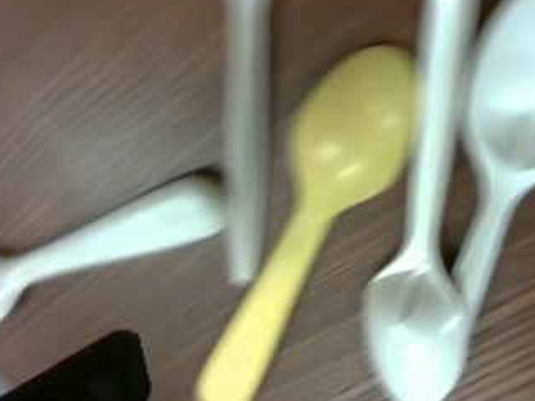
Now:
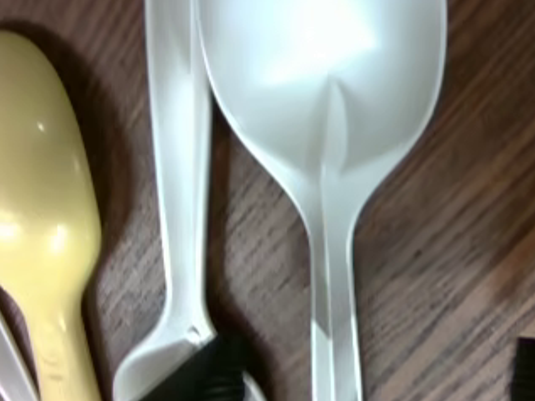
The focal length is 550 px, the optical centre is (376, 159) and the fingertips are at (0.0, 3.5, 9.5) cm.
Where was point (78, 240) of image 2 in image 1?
[369, 179]
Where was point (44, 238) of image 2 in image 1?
[347, 166]
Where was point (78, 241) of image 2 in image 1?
[368, 180]
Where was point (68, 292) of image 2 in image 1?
[333, 201]
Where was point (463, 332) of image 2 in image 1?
out of view
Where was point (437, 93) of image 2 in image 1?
out of view
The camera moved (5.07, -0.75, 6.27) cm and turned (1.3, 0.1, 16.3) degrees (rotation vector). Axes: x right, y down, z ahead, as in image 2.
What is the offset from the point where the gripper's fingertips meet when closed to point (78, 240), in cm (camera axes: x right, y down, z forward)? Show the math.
Match in image 1: (369, 179)
Lens distortion: small
Without the rotation = (369, 179) rotated by (-1.3, -0.1, -16.3) degrees = (376, 193)
Shift in x = 376 - 78 = 298 px
Pixels from centre = 376 - 376 = 0 px
Depth = (focal length * move right - pixels from centre * move ahead) / shift = (550 * 5.07 - 0 * 6.27) / 298 = (2788.5 - 0) / 298 = 2788.5 / 298 = 9.4 cm
Right of the camera = (x - centre x) * depth / focal length = (78 - 376) * 9.4 / 550 = -5.1 cm
Down from the camera = (y - centre y) * depth / focal length = (240 - 159) * 9.4 / 550 = 1.4 cm
Offset = (right, down, depth) - fingertips = (-5.1, 1.4, 9.4) - (0.0, 3.5, 9.5) = (-5.1, -2.1, -0.1) cm
Between the fingers? no
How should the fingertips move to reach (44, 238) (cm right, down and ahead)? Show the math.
Match in image 1: (347, 166)
Lens distortion: small
Without the rotation = (347, 166) rotated by (-1.3, -0.1, -16.3) degrees = (351, 186)
Shift in x = 351 - 44 = 307 px
Pixels from centre = 351 - 376 = -25 px
Depth = (focal length * move right - pixels from centre * move ahead) / shift = (550 * 5.07 - (-25) * 6.27) / 307 = (2788.5 - (-156.75)) / 307 = 2945.25 / 307 = 9.6 cm
Right of the camera = (x - centre x) * depth / focal length = (44 - 376) * 9.6 / 550 = -5.8 cm
Down from the camera = (y - centre y) * depth / focal length = (238 - 159) * 9.6 / 550 = 1.4 cm
Offset = (right, down, depth) - fingertips = (-5.8, 1.4, 9.6) - (0.0, 3.5, 9.5) = (-5.8, -2.1, 0.1) cm
Between the fingers? no
